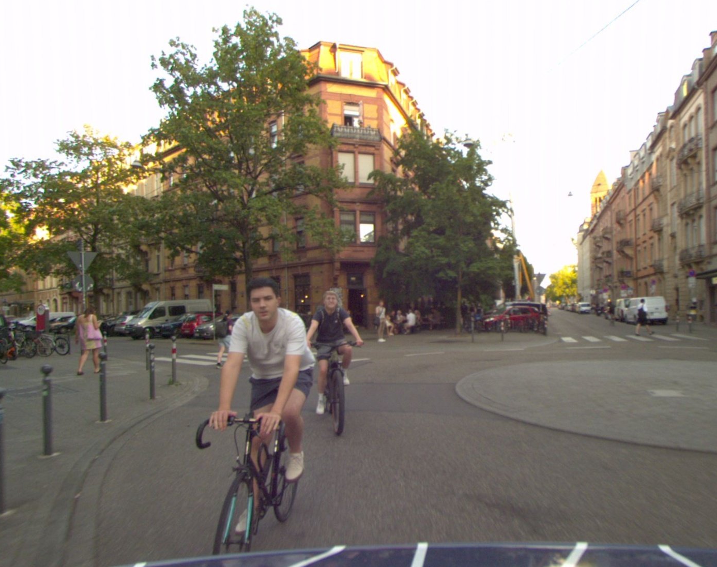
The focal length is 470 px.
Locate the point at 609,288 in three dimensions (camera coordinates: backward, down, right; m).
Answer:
(-56.89, 0.66, 32.77)

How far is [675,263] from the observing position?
34.2 meters

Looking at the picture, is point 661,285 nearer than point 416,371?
No

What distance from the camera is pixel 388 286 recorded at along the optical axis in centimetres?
3086

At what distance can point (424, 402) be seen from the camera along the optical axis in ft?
25.1

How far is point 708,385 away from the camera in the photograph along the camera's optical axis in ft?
23.4

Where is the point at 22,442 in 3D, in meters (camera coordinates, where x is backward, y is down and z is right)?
(-6.54, 2.03, -4.17)

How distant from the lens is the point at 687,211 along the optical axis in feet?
96.7

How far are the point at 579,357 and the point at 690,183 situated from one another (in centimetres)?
2543

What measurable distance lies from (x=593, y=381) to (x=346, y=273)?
22.5 metres

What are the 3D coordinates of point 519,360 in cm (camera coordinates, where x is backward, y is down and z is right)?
(-1295, 222, 473)

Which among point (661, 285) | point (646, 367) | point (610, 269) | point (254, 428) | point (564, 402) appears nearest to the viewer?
point (254, 428)

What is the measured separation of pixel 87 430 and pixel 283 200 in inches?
776

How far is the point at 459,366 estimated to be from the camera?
1223cm

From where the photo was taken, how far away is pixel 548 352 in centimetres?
1534

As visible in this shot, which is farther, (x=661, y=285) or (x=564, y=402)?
(x=661, y=285)

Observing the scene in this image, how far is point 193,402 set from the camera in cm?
891

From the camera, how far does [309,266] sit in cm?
3106

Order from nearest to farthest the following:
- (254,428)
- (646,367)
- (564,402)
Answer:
(254,428), (564,402), (646,367)

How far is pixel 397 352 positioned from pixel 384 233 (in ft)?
47.4

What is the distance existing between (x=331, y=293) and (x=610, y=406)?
950 inches

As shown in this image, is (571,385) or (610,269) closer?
(571,385)

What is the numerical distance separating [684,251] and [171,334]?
3511 cm
